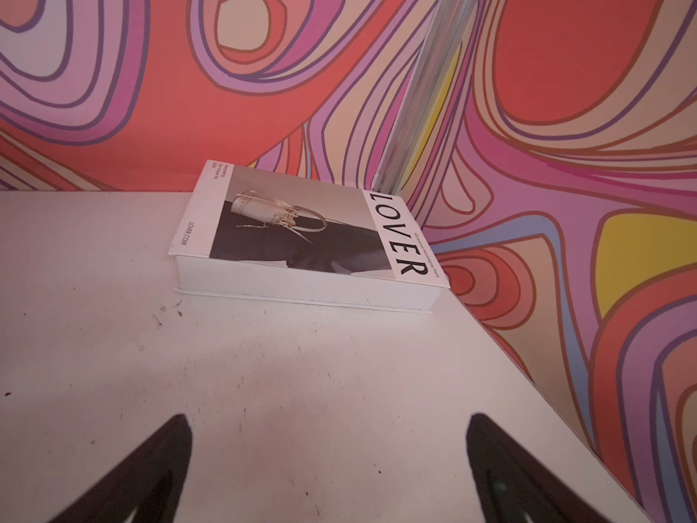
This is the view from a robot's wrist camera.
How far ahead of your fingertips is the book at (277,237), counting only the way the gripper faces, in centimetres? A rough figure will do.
21 cm

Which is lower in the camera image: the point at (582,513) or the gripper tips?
the point at (582,513)

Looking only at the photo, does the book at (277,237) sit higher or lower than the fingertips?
higher

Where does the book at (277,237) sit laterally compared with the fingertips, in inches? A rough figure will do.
2 in to the left

